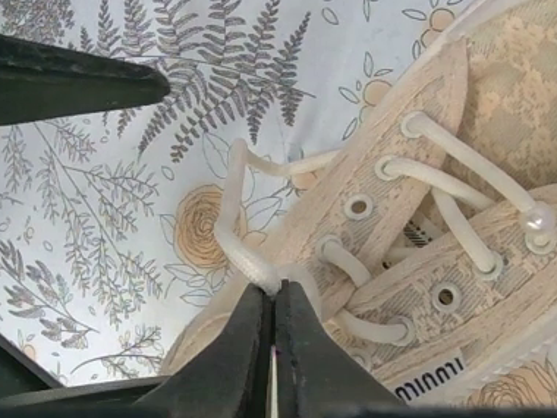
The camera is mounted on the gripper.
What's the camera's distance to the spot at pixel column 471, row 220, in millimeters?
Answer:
182 mm
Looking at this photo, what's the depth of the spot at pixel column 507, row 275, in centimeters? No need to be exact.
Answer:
18 cm
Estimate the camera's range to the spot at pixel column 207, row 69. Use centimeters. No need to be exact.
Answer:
30 cm
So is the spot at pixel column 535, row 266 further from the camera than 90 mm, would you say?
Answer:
yes
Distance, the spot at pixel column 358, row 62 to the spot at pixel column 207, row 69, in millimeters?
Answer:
76 mm
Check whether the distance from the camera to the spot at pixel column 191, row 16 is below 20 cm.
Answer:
no
